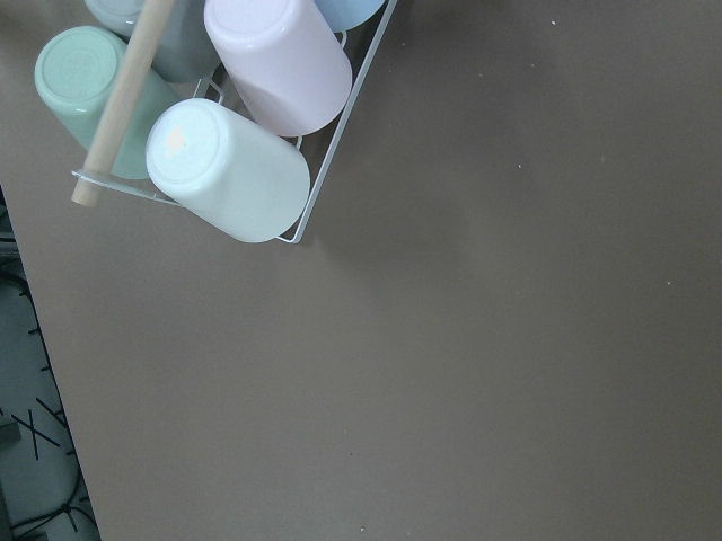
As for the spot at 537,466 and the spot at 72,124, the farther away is the spot at 537,466.
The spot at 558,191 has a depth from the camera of 39.9 centimeters.
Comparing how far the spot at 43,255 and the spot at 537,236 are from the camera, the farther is the spot at 43,255.
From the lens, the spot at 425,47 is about 41.5 centimeters away.
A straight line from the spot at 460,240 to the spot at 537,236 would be 5.8 centimeters long.
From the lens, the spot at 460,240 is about 41.3 centimeters away.
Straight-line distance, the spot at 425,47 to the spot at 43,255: 38.8 centimeters.
